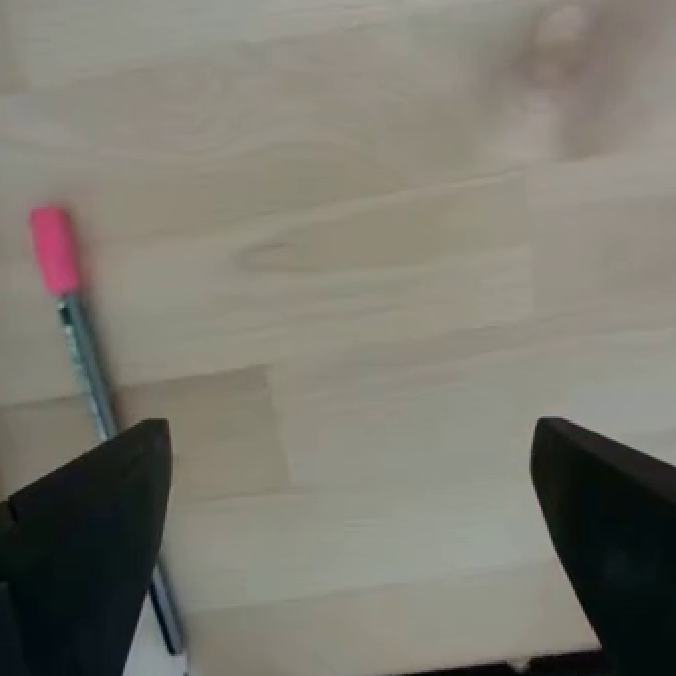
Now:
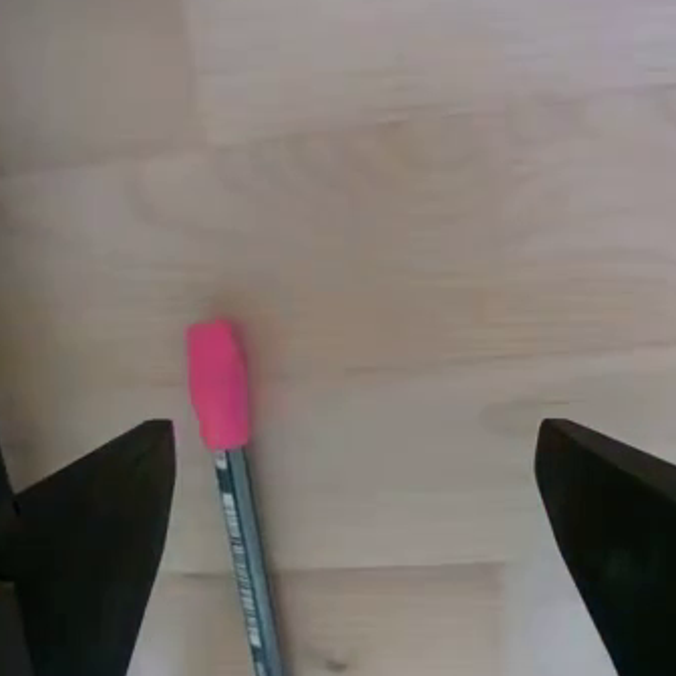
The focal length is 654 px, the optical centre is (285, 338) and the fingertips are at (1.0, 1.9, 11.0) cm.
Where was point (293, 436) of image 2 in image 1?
[112, 283]
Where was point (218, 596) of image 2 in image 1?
[81, 412]
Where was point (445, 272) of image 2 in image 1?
[198, 163]
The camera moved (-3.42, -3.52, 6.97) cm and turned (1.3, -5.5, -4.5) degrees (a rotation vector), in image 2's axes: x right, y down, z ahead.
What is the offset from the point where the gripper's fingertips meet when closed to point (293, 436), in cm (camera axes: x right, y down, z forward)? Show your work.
In image 1: (112, 283)
Lens distortion: small
With the camera's turn undone = (112, 283) rotated by (-1.3, 5.5, 4.5) degrees = (182, 288)
Disparity in y = 288 - 436 = -148 px
Pixels from centre = 288 - 338 = -50 px
Depth = (focal length · move down - pixels from centre · move ahead) / disparity = (654 · (-3.52) - (-50) · 6.97) / (-148) = (-2302.08 - (-348.5)) / (-148) = -1953.58 / (-148) = 13.2 cm
Right of the camera = (x - centre x) · depth / focal length = (293 - 285) · 13.2 / 654 = 0.2 cm
Down from the camera = (y - centre y) · depth / focal length = (436 - 338) · 13.2 / 654 = 2.0 cm
Offset = (right, down, depth) - fingertips = (0.2, 2.0, 13.2) - (1.0, 1.9, 11.0) = (-0.8, 0.1, 2.2) cm
Between the fingers? no
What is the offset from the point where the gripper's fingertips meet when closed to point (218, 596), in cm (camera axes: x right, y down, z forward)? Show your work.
In image 1: (81, 412)
Lens distortion: small
With the camera's turn undone = (81, 412) rotated by (-1.3, 5.5, 4.5) degrees = (142, 412)
Disparity in y = 412 - 596 = -184 px
Pixels from centre = 412 - 338 = 74 px
Depth = (focal length · move down - pixels from centre · move ahead) / disparity = (654 · (-3.52) - 74 · 6.97) / (-184) = (-2302.08 - 515.78) / (-184) = -2817.86 / (-184) = 15.3 cm
Right of the camera = (x - centre x) · depth / focal length = (218 - 285) · 15.3 / 654 = -1.6 cm
Down from the camera = (y - centre y) · depth / focal length = (596 - 338) · 15.3 / 654 = 6.0 cm
Offset = (right, down, depth) - fingertips = (-1.6, 6.0, 15.3) - (1.0, 1.9, 11.0) = (-2.6, 4.1, 4.3) cm
Between the fingers? no
